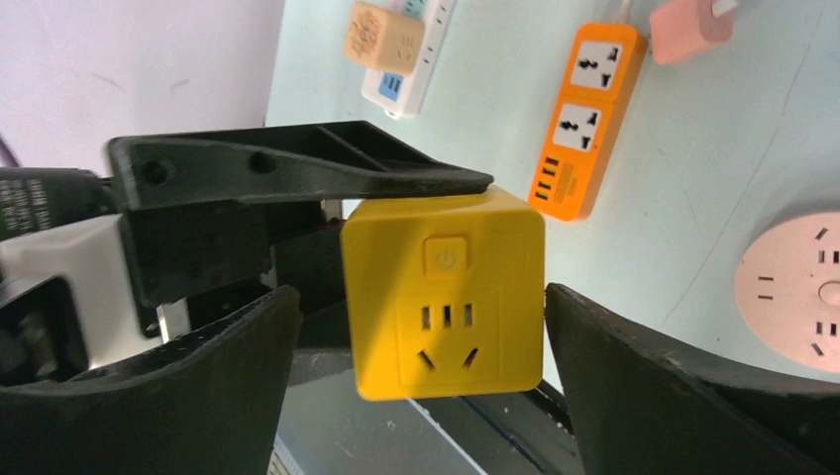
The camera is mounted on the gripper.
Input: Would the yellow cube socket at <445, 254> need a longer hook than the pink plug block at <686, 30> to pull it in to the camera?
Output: No.
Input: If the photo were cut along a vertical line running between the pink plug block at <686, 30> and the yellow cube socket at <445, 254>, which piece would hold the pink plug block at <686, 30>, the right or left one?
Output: Right.
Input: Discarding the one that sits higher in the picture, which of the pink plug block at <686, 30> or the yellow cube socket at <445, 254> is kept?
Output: The yellow cube socket.
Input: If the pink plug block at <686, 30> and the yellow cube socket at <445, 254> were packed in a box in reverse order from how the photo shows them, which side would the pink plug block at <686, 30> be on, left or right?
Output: Left.
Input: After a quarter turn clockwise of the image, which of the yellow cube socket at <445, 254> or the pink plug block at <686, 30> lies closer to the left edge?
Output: The yellow cube socket.
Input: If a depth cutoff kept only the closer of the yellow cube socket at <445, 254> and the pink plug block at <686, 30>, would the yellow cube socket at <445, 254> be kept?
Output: Yes.
